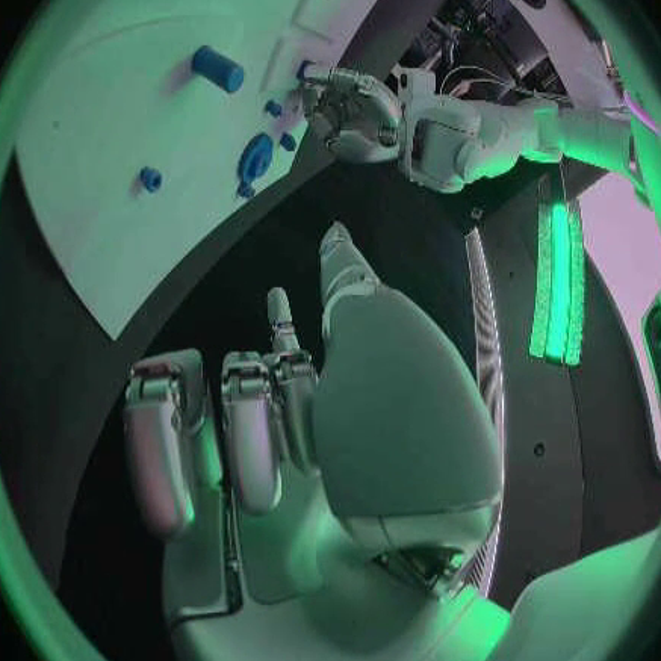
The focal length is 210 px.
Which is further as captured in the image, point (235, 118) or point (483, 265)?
point (483, 265)

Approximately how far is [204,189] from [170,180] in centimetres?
6.3

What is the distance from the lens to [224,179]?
0.215 meters

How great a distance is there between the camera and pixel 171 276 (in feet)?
0.783

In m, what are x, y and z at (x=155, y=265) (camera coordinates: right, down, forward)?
(-0.202, -0.060, 0.179)

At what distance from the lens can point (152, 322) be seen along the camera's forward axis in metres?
0.238

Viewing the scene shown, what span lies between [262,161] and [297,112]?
97mm

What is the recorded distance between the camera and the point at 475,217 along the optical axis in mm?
2089

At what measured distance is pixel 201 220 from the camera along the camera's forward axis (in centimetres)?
22.4

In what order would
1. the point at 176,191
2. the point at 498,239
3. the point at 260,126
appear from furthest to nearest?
the point at 498,239, the point at 260,126, the point at 176,191

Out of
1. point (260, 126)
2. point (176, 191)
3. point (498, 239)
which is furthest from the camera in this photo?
point (498, 239)

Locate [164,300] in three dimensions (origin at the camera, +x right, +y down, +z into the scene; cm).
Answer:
(-25.1, -3.7, 24.7)

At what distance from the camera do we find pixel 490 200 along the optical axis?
186.5 cm

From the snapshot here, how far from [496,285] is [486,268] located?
0.268 metres

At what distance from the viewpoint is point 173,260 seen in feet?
0.690

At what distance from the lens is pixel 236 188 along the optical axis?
256mm

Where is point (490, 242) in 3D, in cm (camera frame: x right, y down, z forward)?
(183.2, -81.3, 182.2)

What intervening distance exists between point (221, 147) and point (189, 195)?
0.055m

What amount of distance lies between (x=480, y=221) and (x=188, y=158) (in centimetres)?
302.7

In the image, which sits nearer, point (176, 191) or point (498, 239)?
point (176, 191)

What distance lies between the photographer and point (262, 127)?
0.209 metres

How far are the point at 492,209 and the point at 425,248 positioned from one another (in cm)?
152.4

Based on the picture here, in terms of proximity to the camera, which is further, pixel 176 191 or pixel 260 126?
pixel 260 126
